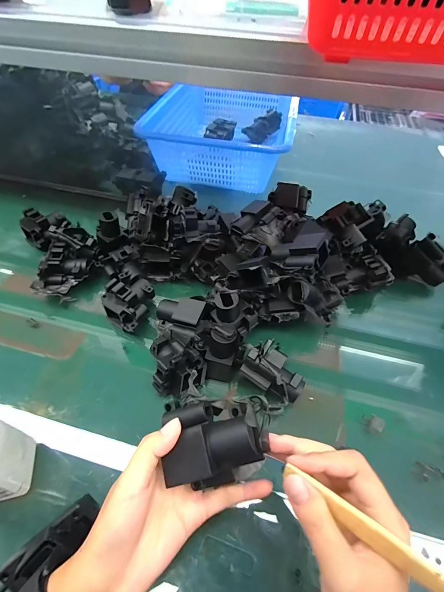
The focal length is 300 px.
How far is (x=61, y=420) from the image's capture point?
3.543 ft

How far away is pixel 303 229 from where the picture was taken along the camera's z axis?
0.413 m

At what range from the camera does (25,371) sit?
1126mm

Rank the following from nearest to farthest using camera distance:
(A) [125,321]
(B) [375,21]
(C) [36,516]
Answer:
(B) [375,21], (C) [36,516], (A) [125,321]

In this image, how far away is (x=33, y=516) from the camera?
0.278 m

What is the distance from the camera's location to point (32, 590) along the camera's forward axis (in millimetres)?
191

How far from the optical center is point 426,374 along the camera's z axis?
2.394ft

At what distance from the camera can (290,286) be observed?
1.256ft

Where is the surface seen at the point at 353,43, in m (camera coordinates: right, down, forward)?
(0.084, -0.161, 0.191)

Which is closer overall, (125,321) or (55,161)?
(125,321)

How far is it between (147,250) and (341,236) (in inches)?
11.42

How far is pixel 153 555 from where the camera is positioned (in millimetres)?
203

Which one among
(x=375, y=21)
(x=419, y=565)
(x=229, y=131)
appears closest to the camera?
(x=419, y=565)

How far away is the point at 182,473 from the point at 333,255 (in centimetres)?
34.8

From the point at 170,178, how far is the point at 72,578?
618 millimetres

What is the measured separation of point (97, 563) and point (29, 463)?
152 mm

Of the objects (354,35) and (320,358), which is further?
(320,358)

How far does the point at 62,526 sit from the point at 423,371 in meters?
0.797

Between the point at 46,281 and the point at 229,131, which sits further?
the point at 229,131

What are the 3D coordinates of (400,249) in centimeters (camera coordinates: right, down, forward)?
(27.6, -7.3, 46.4)

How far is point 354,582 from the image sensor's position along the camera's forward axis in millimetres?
160

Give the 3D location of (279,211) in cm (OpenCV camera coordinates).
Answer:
(8.8, -13.0, 46.1)

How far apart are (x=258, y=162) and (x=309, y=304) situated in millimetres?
324
